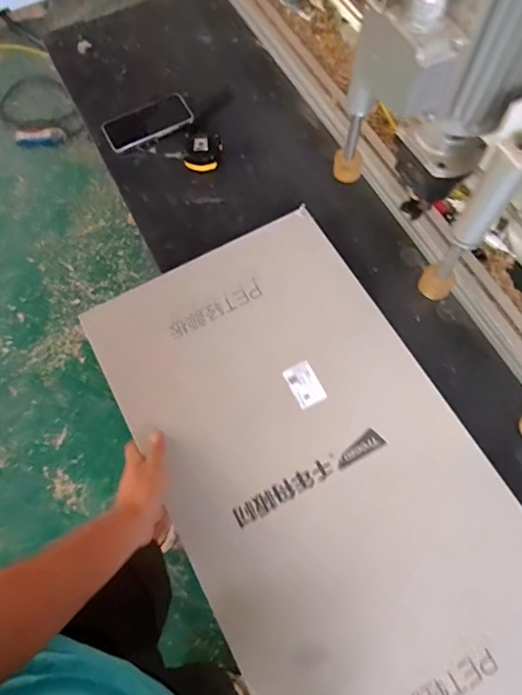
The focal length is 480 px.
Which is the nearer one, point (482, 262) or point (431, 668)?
point (431, 668)

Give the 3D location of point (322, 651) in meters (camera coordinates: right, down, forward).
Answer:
(0.071, 0.348, 0.548)

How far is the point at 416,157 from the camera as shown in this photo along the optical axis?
560mm

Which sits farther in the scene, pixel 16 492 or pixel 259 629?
pixel 16 492

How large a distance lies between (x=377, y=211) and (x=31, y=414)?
1.245m

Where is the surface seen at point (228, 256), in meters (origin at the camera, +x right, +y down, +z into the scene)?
(-0.050, -0.139, 0.730)

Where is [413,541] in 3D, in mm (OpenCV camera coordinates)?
(185, 236, 580)

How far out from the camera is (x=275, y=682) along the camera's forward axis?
532 mm

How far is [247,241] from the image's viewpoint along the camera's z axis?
738 mm

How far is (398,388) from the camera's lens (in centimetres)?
65.4

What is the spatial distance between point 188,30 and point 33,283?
102.4 centimetres

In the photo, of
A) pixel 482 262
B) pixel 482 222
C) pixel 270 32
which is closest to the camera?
pixel 482 222

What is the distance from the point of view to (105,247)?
169.6cm

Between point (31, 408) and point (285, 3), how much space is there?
4.239 feet

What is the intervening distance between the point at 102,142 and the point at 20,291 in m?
0.966

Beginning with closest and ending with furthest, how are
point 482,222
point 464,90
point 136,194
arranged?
1. point 464,90
2. point 482,222
3. point 136,194

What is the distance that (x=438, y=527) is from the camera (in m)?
0.577

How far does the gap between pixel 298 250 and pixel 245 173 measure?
0.182 meters

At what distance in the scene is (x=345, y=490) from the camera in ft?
1.997

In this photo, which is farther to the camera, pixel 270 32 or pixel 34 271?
pixel 34 271

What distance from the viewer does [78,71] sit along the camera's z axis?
2.952 ft

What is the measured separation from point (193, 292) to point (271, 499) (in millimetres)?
312

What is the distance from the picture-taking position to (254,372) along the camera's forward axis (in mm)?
670
